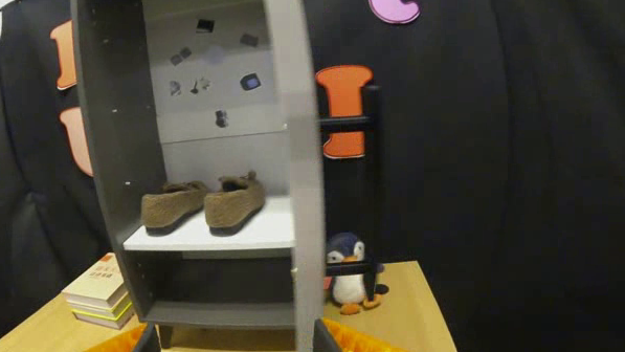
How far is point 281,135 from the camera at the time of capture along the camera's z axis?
778 mm

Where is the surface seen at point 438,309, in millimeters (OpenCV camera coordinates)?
(297, 329, 678)

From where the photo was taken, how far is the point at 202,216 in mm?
659

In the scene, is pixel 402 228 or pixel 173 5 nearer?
pixel 173 5

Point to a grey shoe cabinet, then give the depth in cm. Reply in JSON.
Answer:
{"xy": [107, 140], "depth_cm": 52.5}

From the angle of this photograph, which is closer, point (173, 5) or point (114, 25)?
point (114, 25)

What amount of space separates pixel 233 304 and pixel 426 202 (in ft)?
2.172

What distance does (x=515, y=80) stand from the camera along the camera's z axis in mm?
871

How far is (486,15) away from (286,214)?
0.904 meters

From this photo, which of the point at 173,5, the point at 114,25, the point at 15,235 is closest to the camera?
the point at 114,25

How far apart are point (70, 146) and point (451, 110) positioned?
3.998ft

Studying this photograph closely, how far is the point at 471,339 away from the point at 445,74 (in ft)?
3.727

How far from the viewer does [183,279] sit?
0.708 metres

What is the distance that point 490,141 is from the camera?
0.954m

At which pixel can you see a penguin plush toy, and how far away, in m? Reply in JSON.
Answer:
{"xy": [349, 291], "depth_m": 0.721}

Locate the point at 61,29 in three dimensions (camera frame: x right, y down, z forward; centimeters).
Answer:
(-82.1, -60.4, 84.3)

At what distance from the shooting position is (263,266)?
756 millimetres

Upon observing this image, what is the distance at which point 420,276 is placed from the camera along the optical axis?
0.827 m

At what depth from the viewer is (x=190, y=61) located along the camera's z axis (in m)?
0.720
